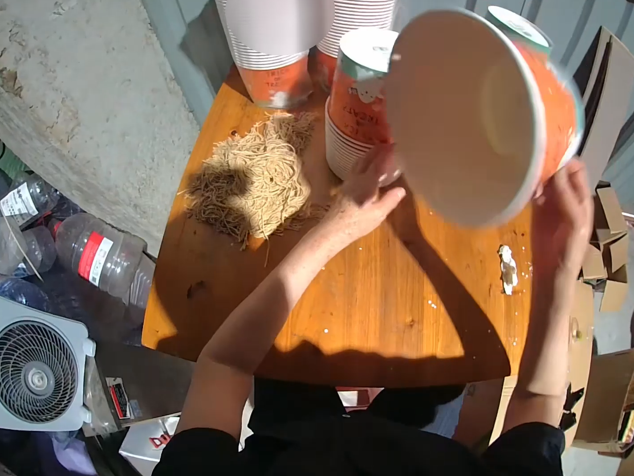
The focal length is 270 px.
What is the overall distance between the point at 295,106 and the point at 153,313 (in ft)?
1.780

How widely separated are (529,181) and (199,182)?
0.547 meters

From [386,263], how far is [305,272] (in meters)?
0.184

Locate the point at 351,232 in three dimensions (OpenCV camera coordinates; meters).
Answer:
(0.043, -0.007, 0.341)

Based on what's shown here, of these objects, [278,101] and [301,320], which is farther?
[278,101]

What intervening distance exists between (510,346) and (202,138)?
2.569 ft

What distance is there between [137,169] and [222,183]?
41.6cm

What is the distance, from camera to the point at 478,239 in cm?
46.6

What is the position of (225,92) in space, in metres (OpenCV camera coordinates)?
(-0.243, -0.389, 0.633)

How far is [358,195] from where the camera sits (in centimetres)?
34.9

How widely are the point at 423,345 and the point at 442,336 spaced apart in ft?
0.122

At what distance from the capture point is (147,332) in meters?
0.409

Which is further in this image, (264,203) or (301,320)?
(264,203)

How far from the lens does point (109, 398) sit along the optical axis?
43.7cm

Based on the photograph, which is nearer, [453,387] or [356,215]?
[356,215]

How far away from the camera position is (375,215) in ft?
1.140

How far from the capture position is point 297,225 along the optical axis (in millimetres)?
490

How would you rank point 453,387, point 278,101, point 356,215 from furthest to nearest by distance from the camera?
point 278,101, point 453,387, point 356,215

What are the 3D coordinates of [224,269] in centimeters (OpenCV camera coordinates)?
(-16.1, 5.5, 45.8)

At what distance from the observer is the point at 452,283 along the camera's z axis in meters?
0.458

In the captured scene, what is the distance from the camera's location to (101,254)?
26.77 inches

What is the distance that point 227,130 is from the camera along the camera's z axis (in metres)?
0.581

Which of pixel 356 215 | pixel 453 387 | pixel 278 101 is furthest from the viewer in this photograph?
pixel 278 101
